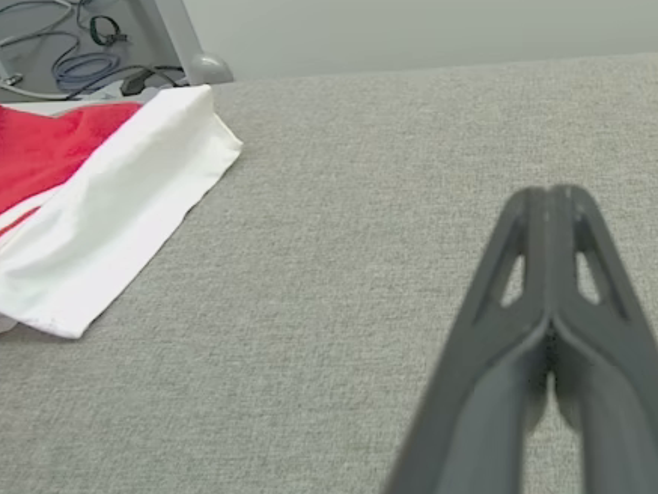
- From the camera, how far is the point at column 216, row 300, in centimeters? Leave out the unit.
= 33.4
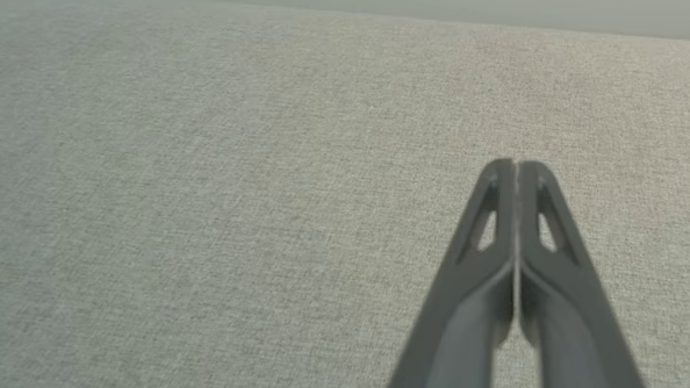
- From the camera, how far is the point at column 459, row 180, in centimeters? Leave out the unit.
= 30.0
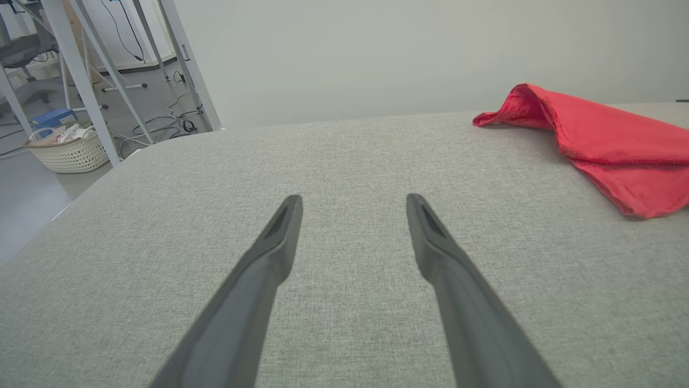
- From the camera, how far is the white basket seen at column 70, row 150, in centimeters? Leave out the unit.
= 100.2
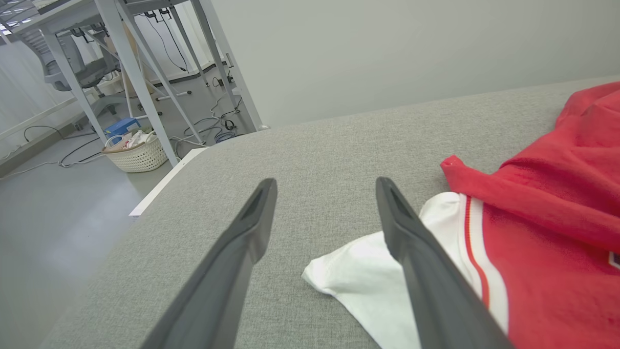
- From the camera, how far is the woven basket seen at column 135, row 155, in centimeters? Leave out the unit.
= 119.4
